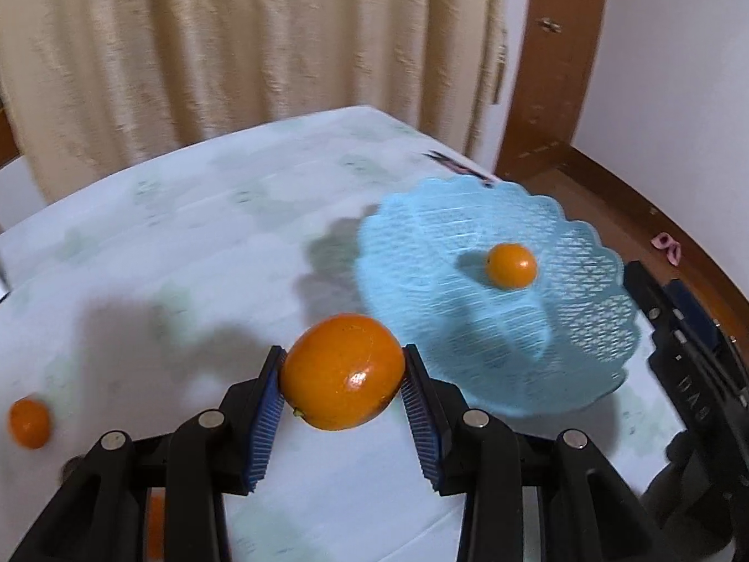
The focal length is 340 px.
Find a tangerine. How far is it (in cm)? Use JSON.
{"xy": [345, 367], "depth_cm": 9.7}
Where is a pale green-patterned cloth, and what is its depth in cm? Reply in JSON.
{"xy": [157, 285], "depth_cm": 26.4}
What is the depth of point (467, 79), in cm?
79.3
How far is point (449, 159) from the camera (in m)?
0.41
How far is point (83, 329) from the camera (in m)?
0.23
